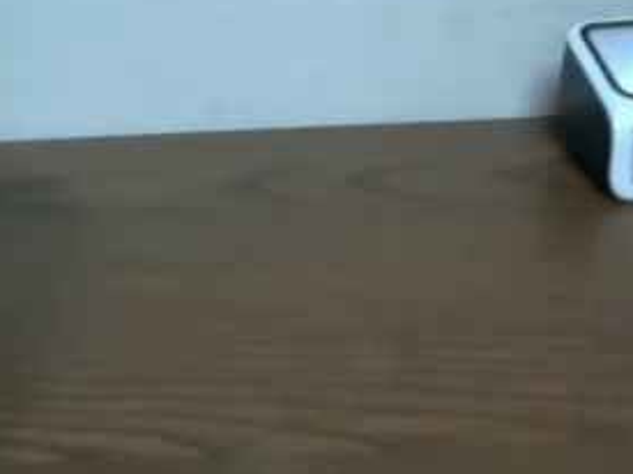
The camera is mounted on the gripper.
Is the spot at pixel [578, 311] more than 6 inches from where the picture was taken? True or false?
True
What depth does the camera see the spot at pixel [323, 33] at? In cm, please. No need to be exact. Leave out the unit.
58
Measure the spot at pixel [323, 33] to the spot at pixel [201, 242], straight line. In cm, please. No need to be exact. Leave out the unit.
21
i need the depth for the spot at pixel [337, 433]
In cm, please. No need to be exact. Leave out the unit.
33
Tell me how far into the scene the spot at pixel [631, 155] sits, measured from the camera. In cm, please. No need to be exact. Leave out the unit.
48
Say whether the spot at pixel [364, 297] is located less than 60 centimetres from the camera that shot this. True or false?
True
